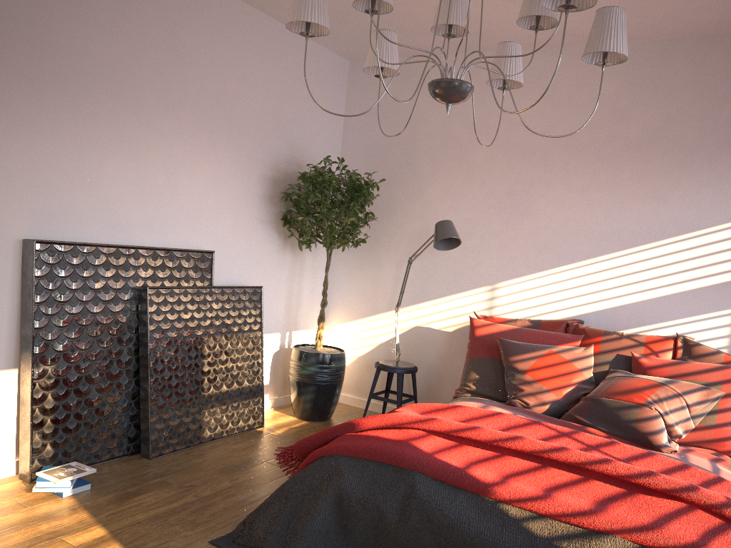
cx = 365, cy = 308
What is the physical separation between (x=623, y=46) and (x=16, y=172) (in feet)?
9.13

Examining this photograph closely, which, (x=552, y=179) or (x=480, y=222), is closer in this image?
(x=552, y=179)

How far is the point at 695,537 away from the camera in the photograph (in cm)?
217

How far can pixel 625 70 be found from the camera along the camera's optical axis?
4.24 m

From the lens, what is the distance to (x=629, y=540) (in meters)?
2.23

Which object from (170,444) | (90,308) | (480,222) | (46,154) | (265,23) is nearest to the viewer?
(46,154)

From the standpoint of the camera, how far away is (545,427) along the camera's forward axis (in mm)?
2948

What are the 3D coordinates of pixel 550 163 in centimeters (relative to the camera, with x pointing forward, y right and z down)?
(452, 132, -104)

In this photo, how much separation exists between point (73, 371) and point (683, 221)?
3.80 m

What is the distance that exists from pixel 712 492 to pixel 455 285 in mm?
2795

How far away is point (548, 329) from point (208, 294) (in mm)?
2282

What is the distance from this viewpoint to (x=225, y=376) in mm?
4248

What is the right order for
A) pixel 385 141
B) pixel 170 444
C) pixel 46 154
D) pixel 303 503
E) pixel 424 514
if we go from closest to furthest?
pixel 424 514 → pixel 303 503 → pixel 46 154 → pixel 170 444 → pixel 385 141

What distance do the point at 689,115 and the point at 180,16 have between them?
3.25 meters

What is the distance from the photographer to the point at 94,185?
11.4ft

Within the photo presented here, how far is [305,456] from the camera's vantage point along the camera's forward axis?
3.22 m

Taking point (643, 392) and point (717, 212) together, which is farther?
point (717, 212)

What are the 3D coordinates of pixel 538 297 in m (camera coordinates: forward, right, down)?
(4.60, 1.26, -0.08)

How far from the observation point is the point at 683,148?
408cm

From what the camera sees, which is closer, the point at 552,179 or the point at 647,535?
the point at 647,535

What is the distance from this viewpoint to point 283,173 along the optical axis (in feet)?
15.9

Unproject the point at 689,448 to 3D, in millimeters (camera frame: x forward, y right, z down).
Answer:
(3309, 1695, 732)

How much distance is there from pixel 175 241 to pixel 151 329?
63 centimetres
